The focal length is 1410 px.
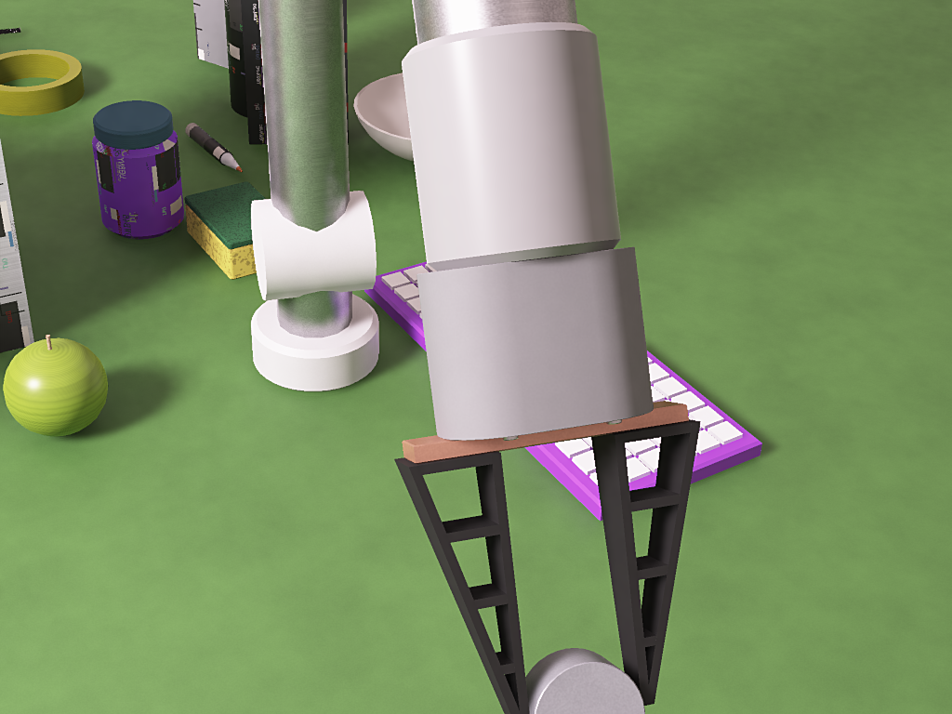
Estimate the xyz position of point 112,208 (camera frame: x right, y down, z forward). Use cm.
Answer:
(-28.4, -11.6, 110.7)

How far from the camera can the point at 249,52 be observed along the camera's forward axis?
1.219 m

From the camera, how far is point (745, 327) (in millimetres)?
1053

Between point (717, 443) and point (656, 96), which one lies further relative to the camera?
point (656, 96)

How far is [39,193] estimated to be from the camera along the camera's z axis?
117.9 centimetres

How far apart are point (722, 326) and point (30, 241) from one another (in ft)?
1.784

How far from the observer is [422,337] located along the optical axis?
1.006m

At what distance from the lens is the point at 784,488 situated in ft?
2.956

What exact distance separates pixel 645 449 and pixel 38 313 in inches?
17.95

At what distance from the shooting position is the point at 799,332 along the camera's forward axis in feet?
3.449

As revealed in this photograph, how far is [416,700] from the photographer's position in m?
0.745

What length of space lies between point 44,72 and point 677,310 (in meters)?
0.685

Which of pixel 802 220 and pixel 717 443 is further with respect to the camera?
pixel 802 220

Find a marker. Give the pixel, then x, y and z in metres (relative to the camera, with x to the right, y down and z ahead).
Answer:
[211, 146], at (-0.232, -0.185, 1.239)

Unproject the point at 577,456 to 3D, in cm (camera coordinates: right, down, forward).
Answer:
(6.4, 6.3, 89.2)

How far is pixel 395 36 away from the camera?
148.8cm

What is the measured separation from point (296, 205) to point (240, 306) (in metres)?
0.168

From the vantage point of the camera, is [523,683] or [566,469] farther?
[566,469]
